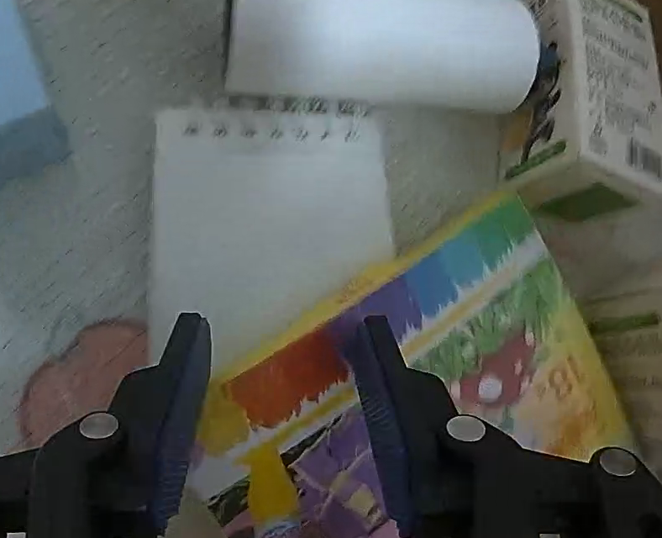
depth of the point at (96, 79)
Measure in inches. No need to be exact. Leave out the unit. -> 6
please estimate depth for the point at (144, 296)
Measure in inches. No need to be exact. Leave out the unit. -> 6
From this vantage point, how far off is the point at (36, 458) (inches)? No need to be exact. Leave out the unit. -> 3
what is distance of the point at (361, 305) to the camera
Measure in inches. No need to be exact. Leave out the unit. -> 6
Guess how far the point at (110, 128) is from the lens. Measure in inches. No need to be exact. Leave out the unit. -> 6
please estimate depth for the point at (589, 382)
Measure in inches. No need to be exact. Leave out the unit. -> 6
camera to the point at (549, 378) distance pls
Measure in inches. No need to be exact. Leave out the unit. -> 6
